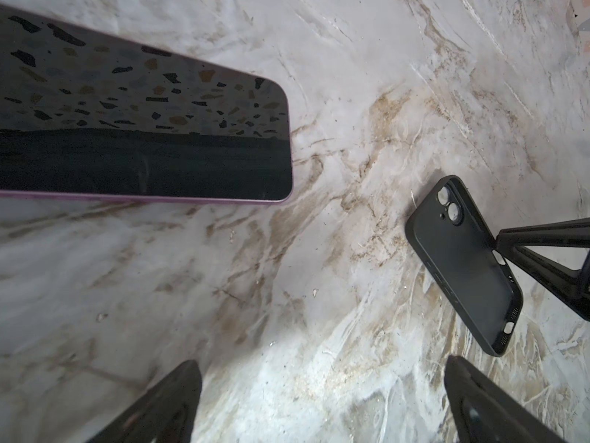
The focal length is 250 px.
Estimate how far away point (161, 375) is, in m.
0.12
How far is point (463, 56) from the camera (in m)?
0.26
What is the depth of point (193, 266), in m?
0.13
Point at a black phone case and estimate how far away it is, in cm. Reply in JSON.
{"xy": [477, 283], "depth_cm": 22.9}
